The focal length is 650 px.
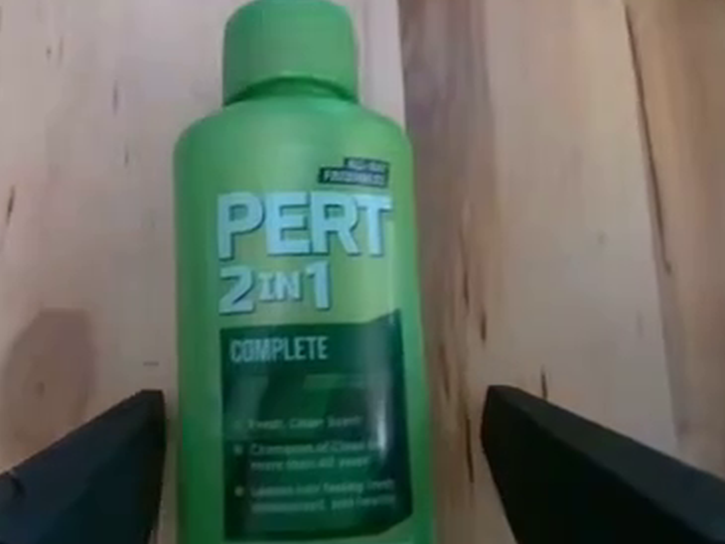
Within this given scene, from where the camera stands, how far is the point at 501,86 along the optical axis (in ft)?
0.399

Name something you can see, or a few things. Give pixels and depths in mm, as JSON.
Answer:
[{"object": "green bottle", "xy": [302, 340], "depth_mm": 78}]

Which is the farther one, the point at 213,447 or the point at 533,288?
the point at 533,288

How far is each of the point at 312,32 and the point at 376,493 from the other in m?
0.062

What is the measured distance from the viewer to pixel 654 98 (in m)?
0.125

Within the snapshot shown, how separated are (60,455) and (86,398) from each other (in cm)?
3.0

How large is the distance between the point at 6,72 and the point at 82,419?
6.4 cm

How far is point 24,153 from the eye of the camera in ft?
0.355

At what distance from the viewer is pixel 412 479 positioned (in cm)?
8.1

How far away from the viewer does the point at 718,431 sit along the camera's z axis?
0.113m

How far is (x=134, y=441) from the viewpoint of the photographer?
8.1cm

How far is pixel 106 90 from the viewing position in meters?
0.112

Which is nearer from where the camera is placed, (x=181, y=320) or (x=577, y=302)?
(x=181, y=320)

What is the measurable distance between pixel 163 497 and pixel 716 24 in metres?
0.130

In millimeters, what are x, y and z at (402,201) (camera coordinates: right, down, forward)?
(5, -10, 90)

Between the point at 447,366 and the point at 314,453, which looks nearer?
the point at 314,453

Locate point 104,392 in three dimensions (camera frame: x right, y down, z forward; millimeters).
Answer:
(-43, 20, 102)

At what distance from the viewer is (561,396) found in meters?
0.111
